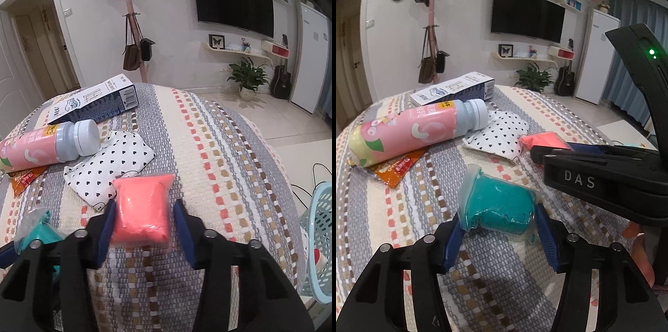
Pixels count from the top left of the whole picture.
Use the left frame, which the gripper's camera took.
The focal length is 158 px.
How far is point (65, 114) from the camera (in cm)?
18.6
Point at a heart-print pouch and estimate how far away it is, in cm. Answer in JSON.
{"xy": [107, 163], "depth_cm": 15.1}
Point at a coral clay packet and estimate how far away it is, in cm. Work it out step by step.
Location: (142, 209)
Edge pixels: (117, 208), (169, 211)
Apparent size = √((169 − 117)² + (211 − 208)²) = 52 px
True size ≈ 3.8 cm
Distance from the camera = focal length × true size / apparent size = 158 × 3.8 / 52 = 11.5 cm
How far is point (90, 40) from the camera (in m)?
1.115
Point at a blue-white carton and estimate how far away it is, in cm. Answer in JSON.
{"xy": [95, 102], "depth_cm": 19.2}
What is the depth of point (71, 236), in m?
0.071
